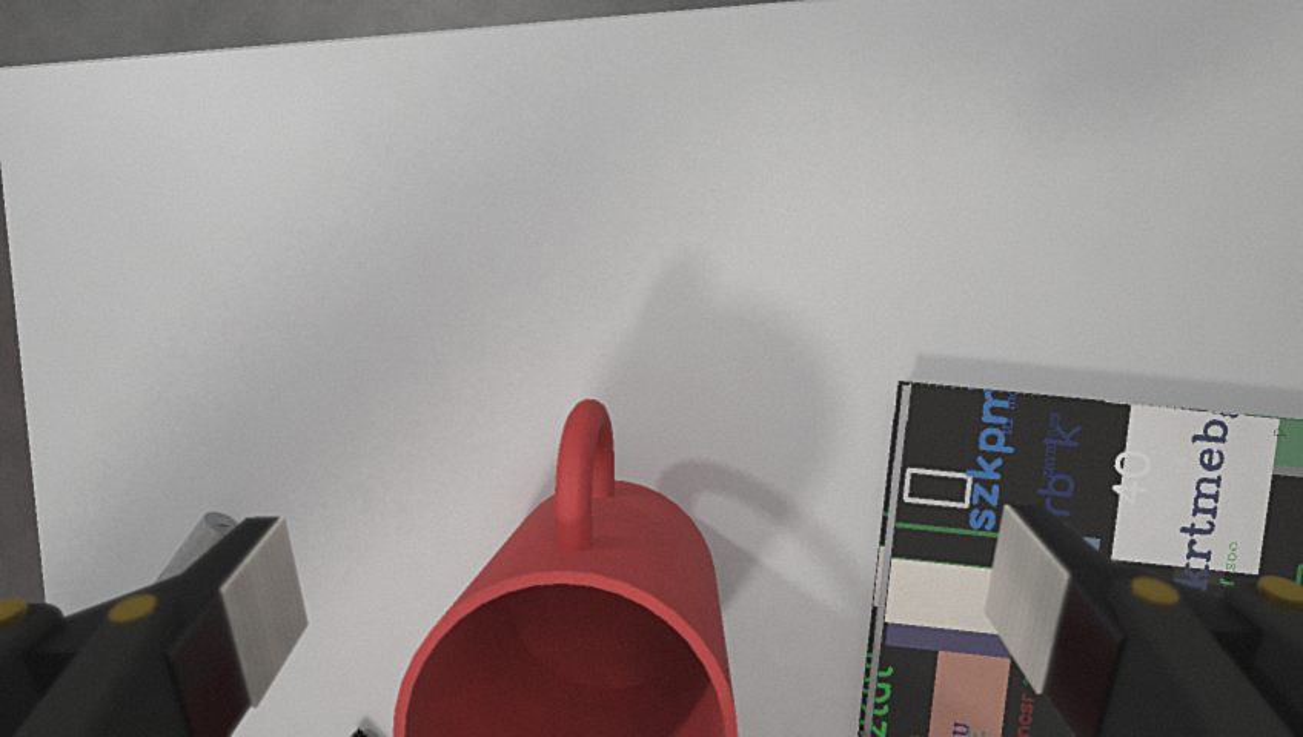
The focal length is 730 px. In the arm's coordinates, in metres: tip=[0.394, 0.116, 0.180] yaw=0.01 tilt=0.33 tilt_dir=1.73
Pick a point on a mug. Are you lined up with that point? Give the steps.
Mug: pixel (581, 633)
Where the gripper would land: (667, 425)
Offset right in the image ~ -0.034 m
Offset up in the image ~ -0.081 m
Image right, in the arm's axes = (cos(yaw), sin(yaw)) = (cos(0.01), sin(0.01)) = (1.000, 0.010)
Image up, in the arm's axes = (-sin(yaw), cos(yaw)) = (-0.010, 1.000)
Move = offset right * image right + offset up * image up = -0.034 * (1.000, 0.010) + (-0.081) * (-0.010, 1.000) = (-0.033, -0.081) m
Goal = tip + move = (0.394, 0.116) + (-0.033, -0.081) = (0.361, 0.035) m
Distance to move = sqrt((-0.033)**2 + (-0.081)**2) = 0.087 m
Lined up (within 0.02 m)? 0.087 >= 0.02, so no
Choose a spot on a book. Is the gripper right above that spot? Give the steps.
Book: pixel (1100, 482)
Where the gripper would land: (667, 425)
Offset right in the image ~ 0.155 m
Offset up in the image ~ -0.020 m
Image right, in the arm's axes = (cos(yaw), sin(yaw)) = (cos(0.01), sin(0.01)) = (1.000, 0.010)
Image up, in the arm's axes = (-sin(yaw), cos(yaw)) = (-0.010, 1.000)
Move = offset right * image right + offset up * image up = 0.155 * (1.000, 0.010) + (-0.020) * (-0.010, 1.000) = (0.155, -0.018) m
Goal = tip + move = (0.394, 0.116) + (0.155, -0.018) = (0.549, 0.098) m
Distance to move = sqrt(0.155**2 + (-0.018)**2) = 0.156 m
Lined up (within 0.02 m)? 0.156 >= 0.02, so no
